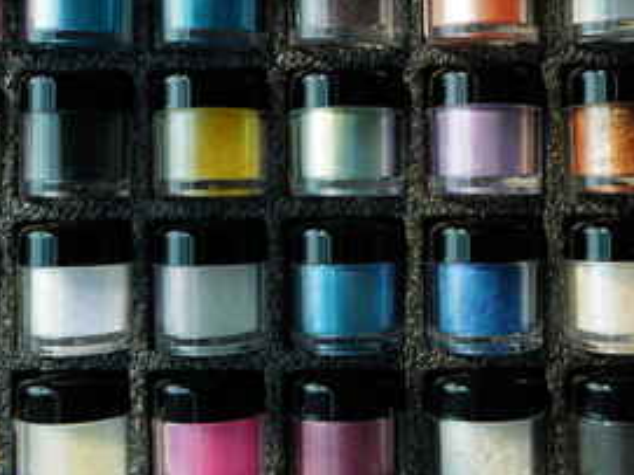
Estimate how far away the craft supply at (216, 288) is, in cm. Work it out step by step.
Edge pixels: (210, 222), (210, 356)
Actual size ≈ 4.0 cm
Size in the image = 356 - 222 = 134 px
Focal length ≈ 910 px
Depth = focal length * actual size / size in the image = 910 * 4.0 / 134 = 27.2 cm
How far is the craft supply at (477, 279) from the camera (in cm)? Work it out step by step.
Edge pixels: (483, 219), (483, 356)
Actual size ≈ 4.1 cm
Size in the image = 356 - 219 = 137 px
Depth = focal length * actual size / size in the image = 910 * 4.1 / 137 = 27.2 cm
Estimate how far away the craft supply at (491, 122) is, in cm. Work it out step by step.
Edge pixels: (484, 66), (484, 195)
Actual size ≈ 3.9 cm
Size in the image = 195 - 66 = 129 px
Depth = focal length * actual size / size in the image = 910 * 3.9 / 129 = 27.5 cm
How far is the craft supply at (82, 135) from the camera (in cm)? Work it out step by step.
Edge pixels: (75, 73), (75, 197)
Actual size ≈ 3.7 cm
Size in the image = 197 - 73 = 124 px
Depth = focal length * actual size / size in the image = 910 * 3.7 / 124 = 27.2 cm
